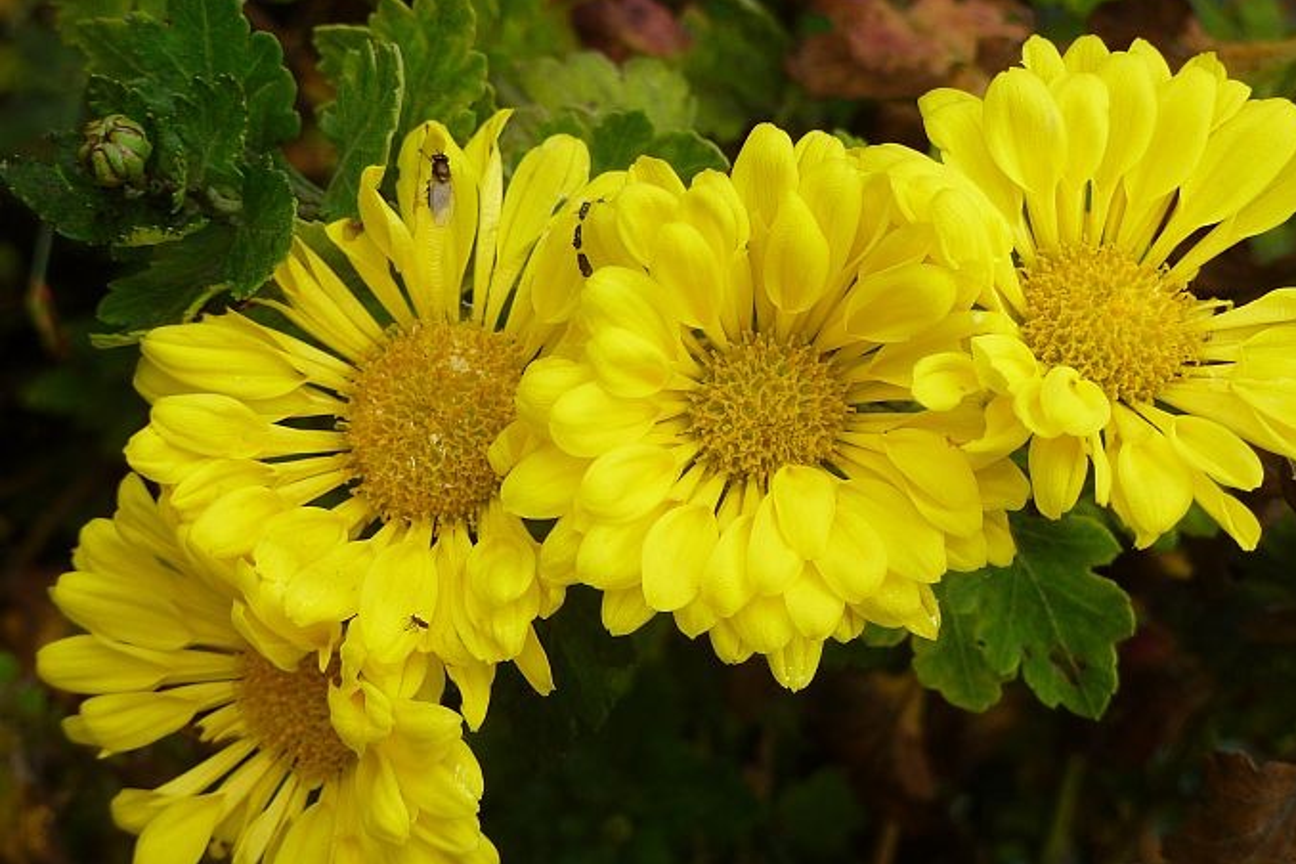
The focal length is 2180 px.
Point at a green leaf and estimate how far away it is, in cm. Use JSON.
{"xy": [197, 56], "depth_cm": 21.9}
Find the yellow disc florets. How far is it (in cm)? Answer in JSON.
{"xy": [432, 421], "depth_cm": 21.7}
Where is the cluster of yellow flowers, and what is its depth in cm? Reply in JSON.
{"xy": [671, 448], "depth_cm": 21.0}
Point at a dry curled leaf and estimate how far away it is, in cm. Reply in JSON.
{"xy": [1287, 809], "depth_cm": 24.1}
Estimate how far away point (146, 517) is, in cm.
22.0
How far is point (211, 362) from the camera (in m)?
0.212
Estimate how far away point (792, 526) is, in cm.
19.8
